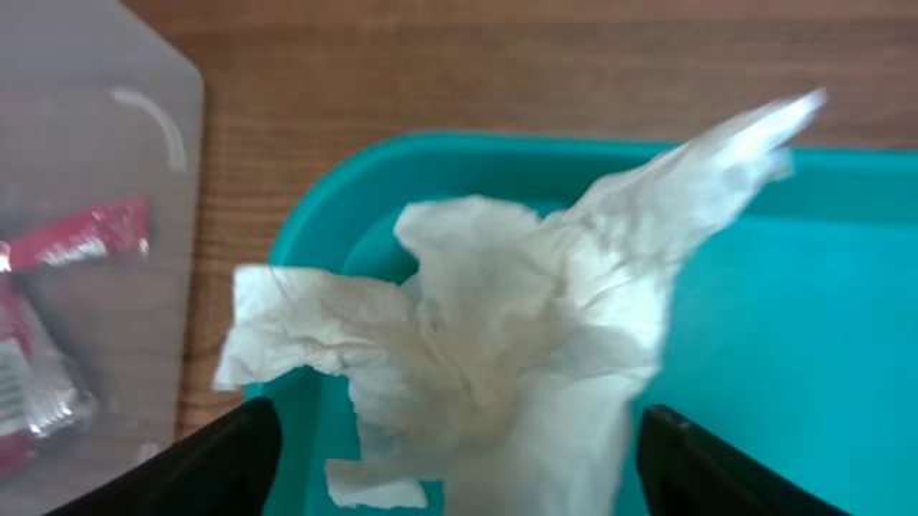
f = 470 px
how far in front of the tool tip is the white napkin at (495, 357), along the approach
18 mm.

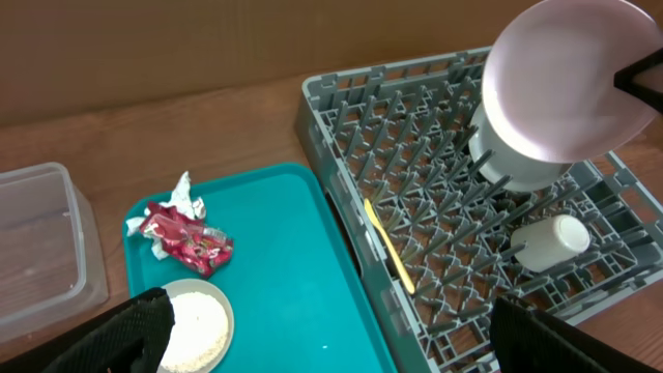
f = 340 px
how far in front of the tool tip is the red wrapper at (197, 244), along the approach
302 mm.

